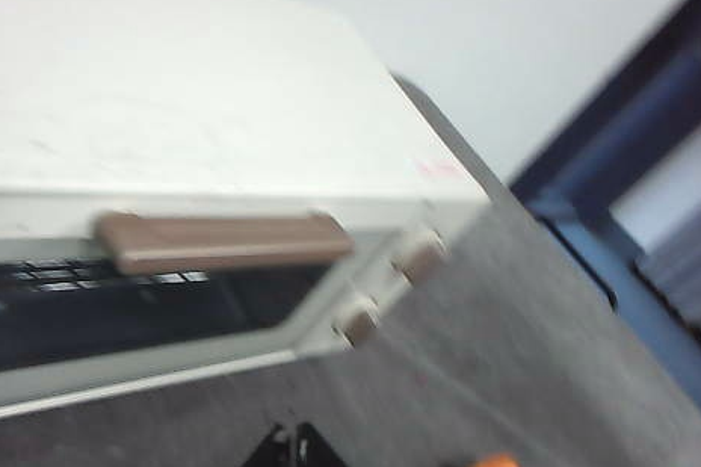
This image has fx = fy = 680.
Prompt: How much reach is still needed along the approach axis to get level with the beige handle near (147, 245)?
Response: Close to 15.3 cm.

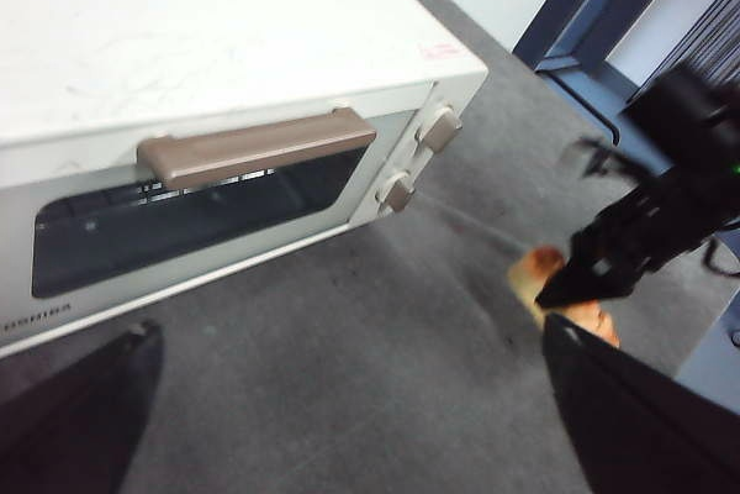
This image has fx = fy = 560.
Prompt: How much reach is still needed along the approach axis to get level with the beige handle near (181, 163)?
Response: Close to 13.6 cm.

